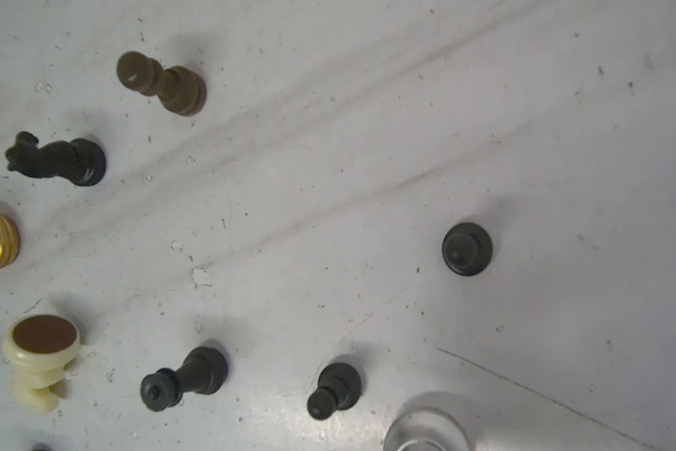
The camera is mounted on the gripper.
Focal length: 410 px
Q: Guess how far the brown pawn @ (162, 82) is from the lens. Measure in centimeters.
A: 13.8 centimeters
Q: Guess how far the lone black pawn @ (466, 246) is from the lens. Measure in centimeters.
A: 12.7 centimeters
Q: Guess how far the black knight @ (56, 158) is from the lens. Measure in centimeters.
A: 15.2 centimeters
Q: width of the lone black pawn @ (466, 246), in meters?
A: 0.016 meters
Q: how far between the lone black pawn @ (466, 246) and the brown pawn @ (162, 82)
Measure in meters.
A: 0.113 meters
